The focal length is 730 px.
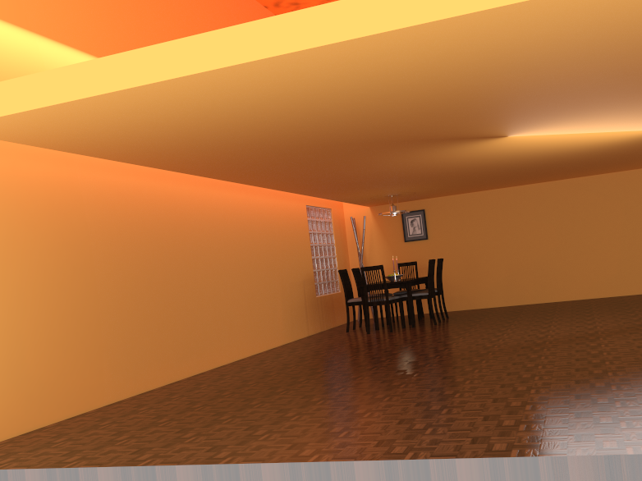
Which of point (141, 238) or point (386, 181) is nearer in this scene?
point (141, 238)

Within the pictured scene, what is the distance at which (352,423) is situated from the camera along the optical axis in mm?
3692

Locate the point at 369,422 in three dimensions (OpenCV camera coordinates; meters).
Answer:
(0.25, 0.93, 3.68)

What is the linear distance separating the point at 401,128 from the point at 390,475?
275 cm

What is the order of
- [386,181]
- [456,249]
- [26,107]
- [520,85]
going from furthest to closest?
[456,249] > [386,181] > [520,85] > [26,107]

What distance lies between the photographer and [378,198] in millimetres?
9968

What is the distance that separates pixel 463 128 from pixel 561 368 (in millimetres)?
1846

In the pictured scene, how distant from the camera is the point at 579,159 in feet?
26.5

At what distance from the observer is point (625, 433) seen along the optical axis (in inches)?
114

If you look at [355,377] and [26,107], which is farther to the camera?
[355,377]

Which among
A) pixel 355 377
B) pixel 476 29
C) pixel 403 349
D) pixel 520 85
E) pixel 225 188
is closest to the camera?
pixel 476 29

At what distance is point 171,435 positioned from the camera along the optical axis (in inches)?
155

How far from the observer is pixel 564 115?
5237 mm

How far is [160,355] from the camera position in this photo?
6.05 meters

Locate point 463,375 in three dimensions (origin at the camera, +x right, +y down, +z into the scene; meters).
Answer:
(0.95, 0.90, 4.81)

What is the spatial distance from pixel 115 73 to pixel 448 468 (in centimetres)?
226

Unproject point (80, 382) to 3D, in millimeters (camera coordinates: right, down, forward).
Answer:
(-1675, 989, 5074)

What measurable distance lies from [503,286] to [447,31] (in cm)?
798

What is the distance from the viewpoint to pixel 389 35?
2.99 meters

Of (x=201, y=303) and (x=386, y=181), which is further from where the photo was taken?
(x=386, y=181)

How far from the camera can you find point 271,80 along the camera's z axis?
136 inches

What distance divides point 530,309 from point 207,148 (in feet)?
19.8

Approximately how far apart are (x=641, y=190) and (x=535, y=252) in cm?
164
